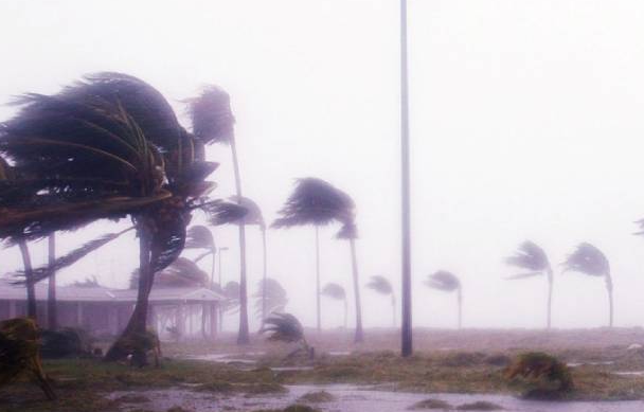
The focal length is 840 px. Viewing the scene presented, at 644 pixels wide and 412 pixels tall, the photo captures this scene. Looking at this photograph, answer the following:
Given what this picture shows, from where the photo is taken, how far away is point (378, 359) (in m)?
20.9

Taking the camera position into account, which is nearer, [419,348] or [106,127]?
[106,127]

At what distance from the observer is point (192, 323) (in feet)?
236

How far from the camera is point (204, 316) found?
53610 millimetres

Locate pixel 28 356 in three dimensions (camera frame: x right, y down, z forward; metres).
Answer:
(-4.00, 2.04, 11.44)

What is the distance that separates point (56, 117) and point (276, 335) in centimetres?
901

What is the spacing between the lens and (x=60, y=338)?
74.8 ft

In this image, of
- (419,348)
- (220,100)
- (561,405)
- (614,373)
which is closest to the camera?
(561,405)

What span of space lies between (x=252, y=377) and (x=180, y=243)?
448 cm

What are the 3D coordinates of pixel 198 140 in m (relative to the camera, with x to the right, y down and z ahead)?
(-3.22, -1.72, 21.93)

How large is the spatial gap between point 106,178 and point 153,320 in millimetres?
34665

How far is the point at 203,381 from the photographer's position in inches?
613

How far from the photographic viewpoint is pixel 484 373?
1589 centimetres

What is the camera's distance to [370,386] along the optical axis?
48.2ft

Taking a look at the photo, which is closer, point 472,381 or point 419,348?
point 472,381

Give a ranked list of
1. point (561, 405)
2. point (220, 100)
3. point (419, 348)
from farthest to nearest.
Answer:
1. point (220, 100)
2. point (419, 348)
3. point (561, 405)

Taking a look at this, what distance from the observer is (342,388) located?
14516mm

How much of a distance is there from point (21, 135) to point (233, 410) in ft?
30.4

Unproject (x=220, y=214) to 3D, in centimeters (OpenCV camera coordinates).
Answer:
(-263, 22, 2184)

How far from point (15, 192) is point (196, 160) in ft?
15.0

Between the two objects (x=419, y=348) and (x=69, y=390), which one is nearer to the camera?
(x=69, y=390)

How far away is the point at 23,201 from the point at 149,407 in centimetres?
778

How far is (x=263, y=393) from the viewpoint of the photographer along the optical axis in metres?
13.5
